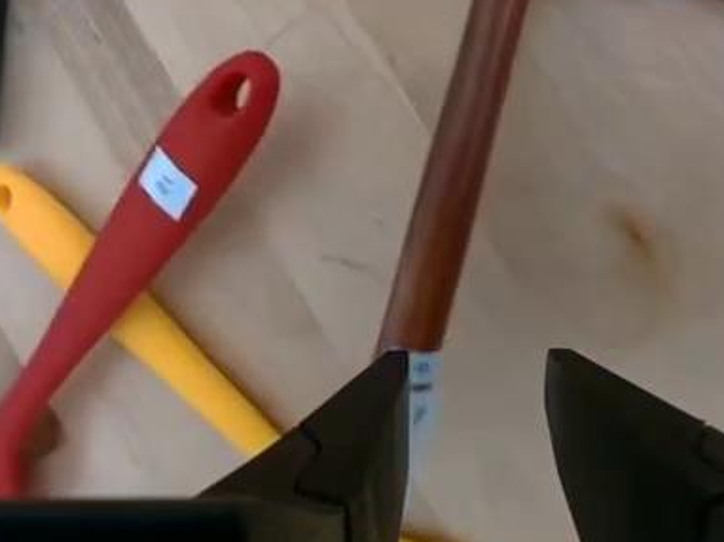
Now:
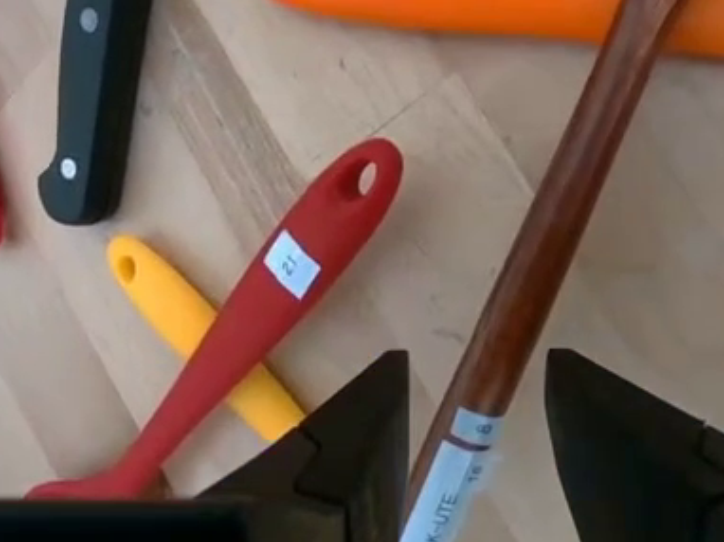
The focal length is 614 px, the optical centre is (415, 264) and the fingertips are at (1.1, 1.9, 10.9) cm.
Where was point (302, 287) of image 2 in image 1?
[179, 207]
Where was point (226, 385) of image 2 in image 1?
[109, 316]
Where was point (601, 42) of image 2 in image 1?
out of view
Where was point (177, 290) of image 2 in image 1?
[57, 220]
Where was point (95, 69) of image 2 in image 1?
out of view
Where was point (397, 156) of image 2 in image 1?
[272, 70]
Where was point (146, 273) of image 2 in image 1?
[23, 203]
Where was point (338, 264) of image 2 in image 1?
[217, 184]
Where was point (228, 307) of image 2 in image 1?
[105, 234]
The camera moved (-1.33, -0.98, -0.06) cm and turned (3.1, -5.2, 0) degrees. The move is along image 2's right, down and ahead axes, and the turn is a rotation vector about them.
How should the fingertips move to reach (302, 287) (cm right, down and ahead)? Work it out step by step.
Same point in image 1: (179, 207)
Lens distortion: small
Corrected for the turn = (179, 207) rotated by (-3.1, 5.2, 0) degrees = (242, 242)
Parallax in x = 242 - 302 = -60 px
Pixels from centre = 242 - 415 = -173 px
Depth = (focal length × move right - pixels from centre × move ahead) / parallax = (614 × (-1.33) - (-173) × (-0.06)) / (-60) = (-816.62 - 10.38) / (-60) = -827 / (-60) = 13.8 cm
Right of the camera = (x - centre x) × depth / focal length = (302 - 415) × 13.8 / 614 = -2.5 cm
Down from the camera = (y - centre y) × depth / focal length = (287 - 264) × 13.8 / 614 = 0.5 cm
Offset = (right, down, depth) - fingertips = (-2.5, 0.5, 13.8) - (1.1, 1.9, 10.9) = (-3.6, -1.4, 2.9) cm
Between the fingers? no
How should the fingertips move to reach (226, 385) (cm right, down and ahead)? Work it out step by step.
Same point in image 1: (109, 316)
Lens distortion: small
Corrected for the turn = (109, 316) rotated by (-3.1, 5.2, 0) degrees = (174, 347)
Parallax in x = 174 - 226 = -52 px
Pixels from centre = 174 - 415 = -241 px
Depth = (focal length × move right - pixels from centre × move ahead) / parallax = (614 × (-1.33) - (-241) × (-0.06)) / (-52) = (-816.62 - 14.46) / (-52) = -831.08 / (-52) = 16.0 cm
Right of the camera = (x - centre x) × depth / focal length = (226 - 415) × 16.0 / 614 = -4.9 cm
Down from the camera = (y - centre y) × depth / focal length = (385 - 264) × 16.0 / 614 = 3.2 cm
Offset = (right, down, depth) - fingertips = (-4.9, 3.2, 16.0) - (1.1, 1.9, 10.9) = (-6.0, 1.3, 5.1) cm
Between the fingers? no
